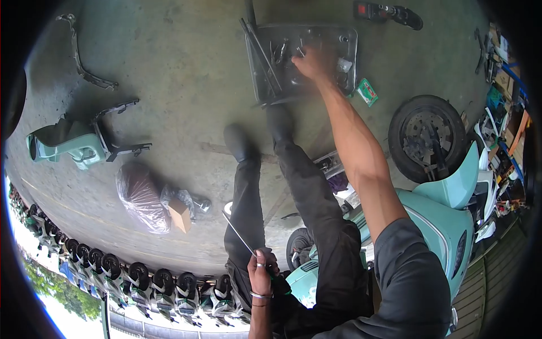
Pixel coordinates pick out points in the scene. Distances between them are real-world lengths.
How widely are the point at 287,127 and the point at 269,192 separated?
48.3 centimetres

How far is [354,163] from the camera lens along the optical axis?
28.4 cm

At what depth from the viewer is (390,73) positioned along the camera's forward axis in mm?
574

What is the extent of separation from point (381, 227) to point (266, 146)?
668 mm

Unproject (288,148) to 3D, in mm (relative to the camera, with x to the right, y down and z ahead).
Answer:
(59, -71, 618)

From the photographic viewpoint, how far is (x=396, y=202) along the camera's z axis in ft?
0.661

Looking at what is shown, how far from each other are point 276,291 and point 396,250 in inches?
13.90

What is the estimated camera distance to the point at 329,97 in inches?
13.06

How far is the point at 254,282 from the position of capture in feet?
1.133

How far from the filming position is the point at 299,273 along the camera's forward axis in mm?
969

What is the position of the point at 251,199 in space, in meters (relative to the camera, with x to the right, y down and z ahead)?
(-0.070, 0.108, 0.593)

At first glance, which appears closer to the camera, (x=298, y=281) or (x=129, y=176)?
(x=129, y=176)

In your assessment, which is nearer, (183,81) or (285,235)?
(183,81)

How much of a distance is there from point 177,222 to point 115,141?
2.097 ft

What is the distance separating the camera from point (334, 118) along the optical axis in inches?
12.89

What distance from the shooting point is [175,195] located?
89.3 centimetres

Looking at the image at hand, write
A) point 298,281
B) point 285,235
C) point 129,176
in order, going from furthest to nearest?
point 285,235 → point 298,281 → point 129,176

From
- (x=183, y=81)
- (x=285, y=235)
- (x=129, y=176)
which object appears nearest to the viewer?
(x=183, y=81)

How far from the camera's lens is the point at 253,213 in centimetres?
56.4

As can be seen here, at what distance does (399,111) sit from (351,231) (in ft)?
2.431

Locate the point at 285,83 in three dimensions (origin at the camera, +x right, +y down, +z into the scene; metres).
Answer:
(0.047, -0.296, 0.557)

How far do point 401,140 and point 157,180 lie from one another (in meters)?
1.288

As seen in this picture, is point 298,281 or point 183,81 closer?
point 183,81
